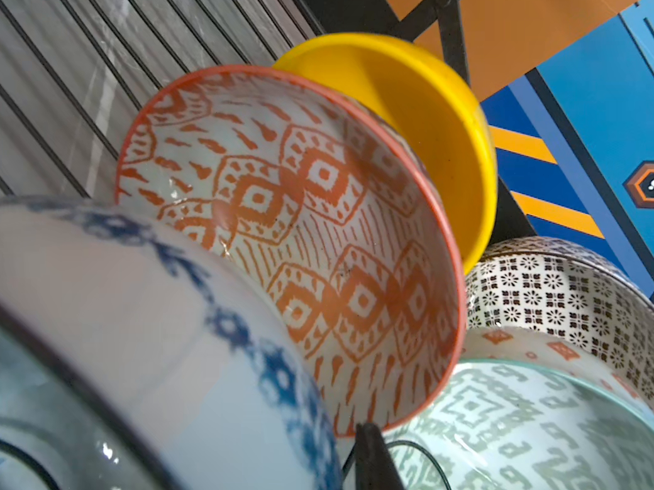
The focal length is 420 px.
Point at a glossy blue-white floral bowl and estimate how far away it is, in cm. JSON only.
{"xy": [39, 322], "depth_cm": 4.6}
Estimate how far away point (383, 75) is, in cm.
15.0
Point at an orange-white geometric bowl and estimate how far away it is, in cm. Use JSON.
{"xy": [258, 160], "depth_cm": 15.8}
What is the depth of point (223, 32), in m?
0.235
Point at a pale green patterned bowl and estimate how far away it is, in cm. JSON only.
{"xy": [576, 487], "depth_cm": 19.5}
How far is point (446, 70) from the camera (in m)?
0.153
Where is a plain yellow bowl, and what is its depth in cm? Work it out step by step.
Pixel: (375, 68)
Edge pixels: (332, 34), (495, 208)
Apparent size = √((495 − 332)² + (208 − 34)²) = 238 px
True size ≈ 8.2 cm
Distance = focal length × true size / apparent size = 420 × 8.2 / 238 = 14.5 cm
